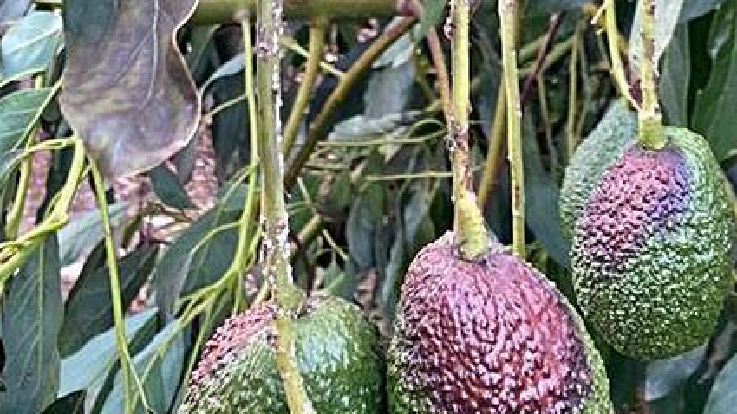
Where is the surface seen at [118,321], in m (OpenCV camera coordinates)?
(-0.15, 0.07, 0.84)

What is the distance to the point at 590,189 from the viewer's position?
2.87ft

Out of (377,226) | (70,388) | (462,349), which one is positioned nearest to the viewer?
(462,349)

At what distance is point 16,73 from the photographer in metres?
1.23

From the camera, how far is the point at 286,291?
0.51 m

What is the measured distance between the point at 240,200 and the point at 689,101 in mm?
434

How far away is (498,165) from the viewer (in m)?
1.16

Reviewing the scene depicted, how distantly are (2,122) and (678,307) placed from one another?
51cm

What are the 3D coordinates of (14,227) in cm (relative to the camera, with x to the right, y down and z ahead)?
(-24, 1, 96)

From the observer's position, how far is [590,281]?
77cm

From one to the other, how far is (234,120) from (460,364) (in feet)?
4.52

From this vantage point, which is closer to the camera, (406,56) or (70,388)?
(70,388)

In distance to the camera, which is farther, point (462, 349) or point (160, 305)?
point (160, 305)

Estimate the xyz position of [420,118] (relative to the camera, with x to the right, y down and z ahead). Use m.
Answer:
(0.06, -0.10, 1.64)

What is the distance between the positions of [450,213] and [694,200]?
2.42 feet

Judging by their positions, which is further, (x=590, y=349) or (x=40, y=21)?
(x=40, y=21)

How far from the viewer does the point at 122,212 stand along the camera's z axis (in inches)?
76.6

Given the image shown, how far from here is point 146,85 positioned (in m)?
0.48

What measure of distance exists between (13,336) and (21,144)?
15 cm

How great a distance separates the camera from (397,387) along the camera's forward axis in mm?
608

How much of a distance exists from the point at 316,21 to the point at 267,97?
87 centimetres

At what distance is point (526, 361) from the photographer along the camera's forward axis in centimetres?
59

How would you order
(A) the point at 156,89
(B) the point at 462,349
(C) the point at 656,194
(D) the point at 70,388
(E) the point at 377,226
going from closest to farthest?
1. (A) the point at 156,89
2. (B) the point at 462,349
3. (C) the point at 656,194
4. (D) the point at 70,388
5. (E) the point at 377,226
